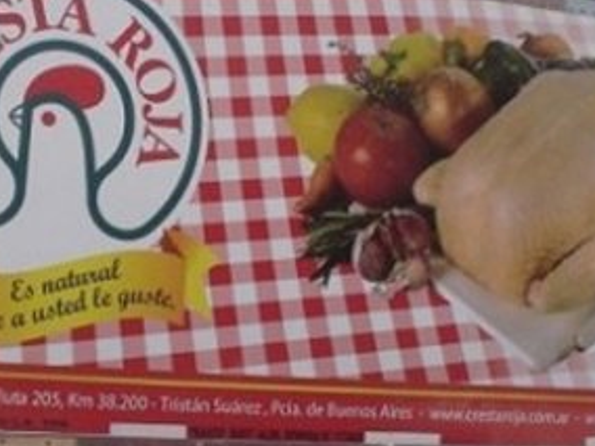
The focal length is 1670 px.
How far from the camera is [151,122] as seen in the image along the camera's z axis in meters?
7.37

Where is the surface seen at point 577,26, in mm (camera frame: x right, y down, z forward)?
(1367, -964, 8463)

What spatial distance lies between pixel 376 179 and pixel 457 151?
18.0 inches

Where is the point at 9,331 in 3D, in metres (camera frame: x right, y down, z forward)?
(-1.21, 0.46, 6.99)

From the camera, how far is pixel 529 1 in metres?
8.38

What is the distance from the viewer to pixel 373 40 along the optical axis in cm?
795

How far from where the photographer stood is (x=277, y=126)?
7670 mm

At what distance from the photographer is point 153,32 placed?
293 inches

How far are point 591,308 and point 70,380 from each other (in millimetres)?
2669

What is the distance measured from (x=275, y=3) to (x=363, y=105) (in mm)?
632

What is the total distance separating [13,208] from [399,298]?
1887 mm

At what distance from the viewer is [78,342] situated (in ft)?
23.4

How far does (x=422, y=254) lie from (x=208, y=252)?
1.11 metres

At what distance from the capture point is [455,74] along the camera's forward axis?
26.6ft

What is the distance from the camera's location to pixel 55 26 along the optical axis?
7.25 meters

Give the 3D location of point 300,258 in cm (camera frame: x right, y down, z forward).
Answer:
(1, 16, 761)

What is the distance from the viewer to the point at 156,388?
23.8 ft

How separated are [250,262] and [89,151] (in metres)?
0.88
